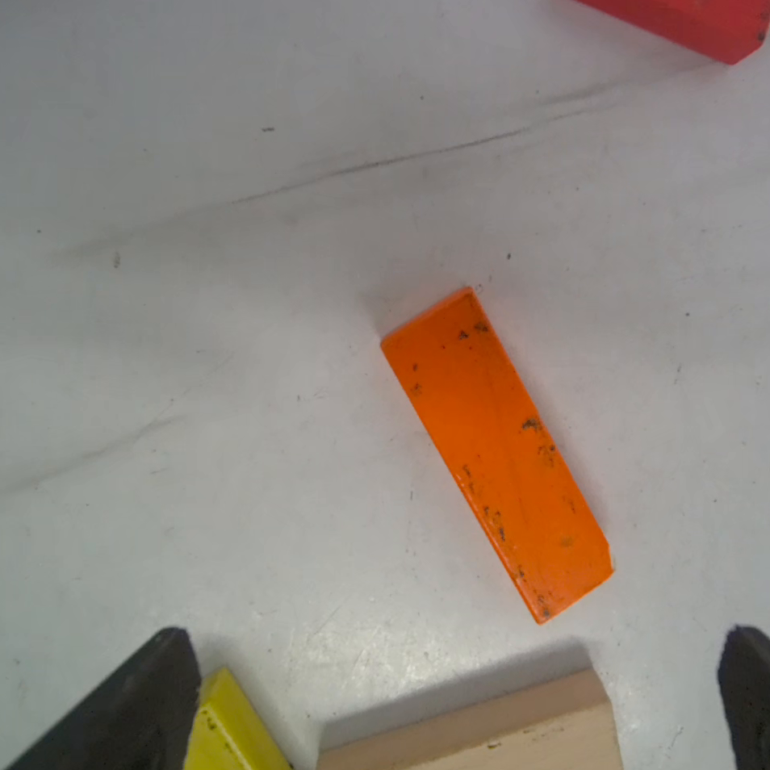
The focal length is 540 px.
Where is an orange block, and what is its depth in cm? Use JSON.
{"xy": [448, 357], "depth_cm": 14.3}
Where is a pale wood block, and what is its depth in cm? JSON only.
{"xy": [518, 757], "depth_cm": 15.8}
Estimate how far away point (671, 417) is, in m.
0.167
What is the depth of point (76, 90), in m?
0.139
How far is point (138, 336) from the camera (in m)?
0.147
